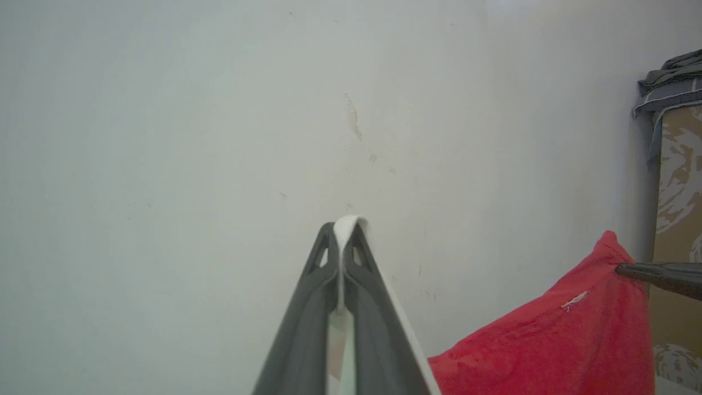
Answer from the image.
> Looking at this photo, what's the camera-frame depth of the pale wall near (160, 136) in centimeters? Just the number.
41.4
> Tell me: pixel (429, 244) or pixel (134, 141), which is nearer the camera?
pixel (134, 141)
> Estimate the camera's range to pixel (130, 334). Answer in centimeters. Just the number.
41.1
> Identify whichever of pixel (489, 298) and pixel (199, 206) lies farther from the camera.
pixel (489, 298)
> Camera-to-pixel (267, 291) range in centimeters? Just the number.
46.8
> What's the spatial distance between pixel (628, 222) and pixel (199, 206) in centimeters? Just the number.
106.5
